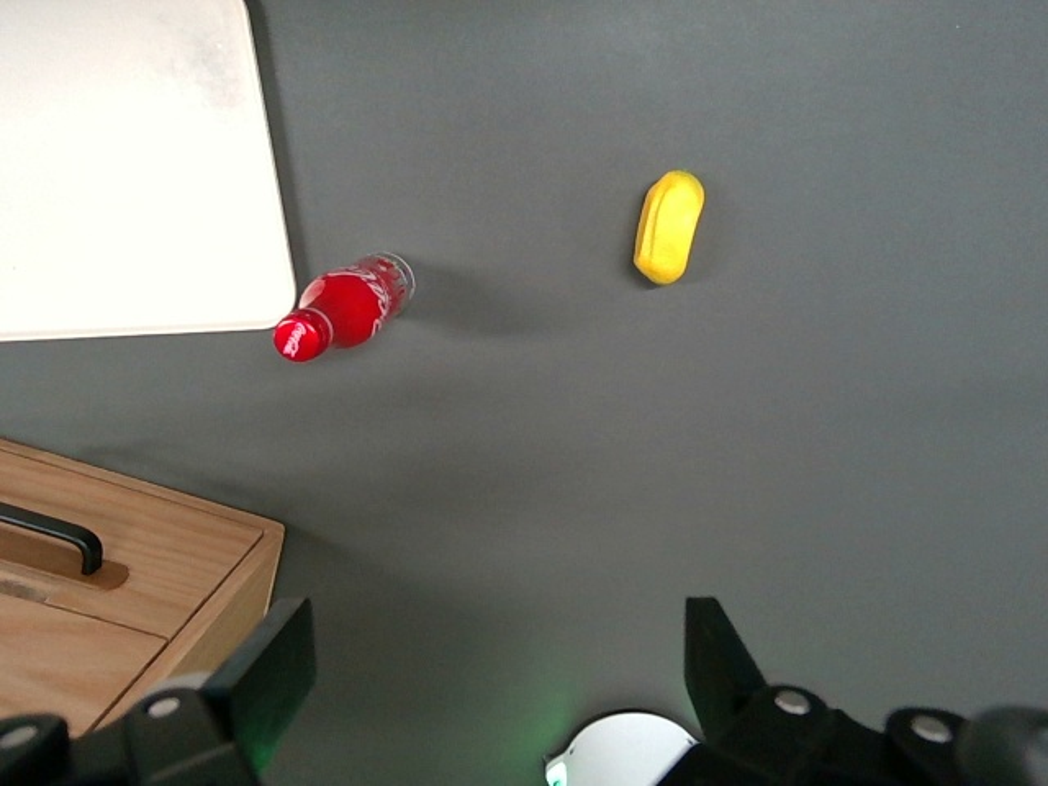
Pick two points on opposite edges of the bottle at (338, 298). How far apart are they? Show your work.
True size ≈ 4.9 cm
Opposite edges: (326, 274), (360, 343)
Size in pixels = sqrt((360 - 326)^2 + (343 - 274)^2) = 77 px
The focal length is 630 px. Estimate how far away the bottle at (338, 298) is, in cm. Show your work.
Depth = focal length * true size / size in pixels = 630 * 4.9 / 77 = 40.1 cm
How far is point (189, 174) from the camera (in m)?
0.49
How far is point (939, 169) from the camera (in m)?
0.48
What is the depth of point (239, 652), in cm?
11.5
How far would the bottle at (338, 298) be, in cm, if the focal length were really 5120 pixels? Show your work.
Depth = focal length * true size / size in pixels = 5120 * 4.9 / 77 = 325.8 cm
